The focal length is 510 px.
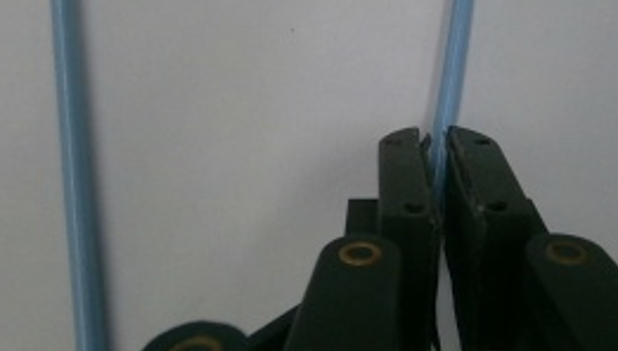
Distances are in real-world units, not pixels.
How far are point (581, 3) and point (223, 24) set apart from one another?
0.08 metres

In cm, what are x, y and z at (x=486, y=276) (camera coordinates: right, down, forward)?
(2.5, 1.4, 6.9)

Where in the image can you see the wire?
(455, 46)

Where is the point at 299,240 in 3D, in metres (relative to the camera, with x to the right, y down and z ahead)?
(-0.001, 0.014, 0.111)

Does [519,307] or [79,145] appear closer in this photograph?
[519,307]

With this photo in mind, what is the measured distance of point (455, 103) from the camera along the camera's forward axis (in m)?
0.11

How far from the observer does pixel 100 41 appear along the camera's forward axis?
126 mm

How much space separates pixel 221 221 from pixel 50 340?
0.04 metres

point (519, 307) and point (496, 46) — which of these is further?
point (496, 46)

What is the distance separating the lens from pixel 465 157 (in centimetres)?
8.3

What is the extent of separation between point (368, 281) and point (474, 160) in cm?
3.3

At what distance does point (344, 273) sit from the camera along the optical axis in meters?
0.06

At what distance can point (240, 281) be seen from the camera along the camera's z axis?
11.1 cm

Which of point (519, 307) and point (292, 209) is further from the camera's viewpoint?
point (292, 209)

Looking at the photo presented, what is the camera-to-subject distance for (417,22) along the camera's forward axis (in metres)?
0.12

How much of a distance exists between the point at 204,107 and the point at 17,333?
6.0 cm

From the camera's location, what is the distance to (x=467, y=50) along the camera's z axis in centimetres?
11.2

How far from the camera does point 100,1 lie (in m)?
0.13
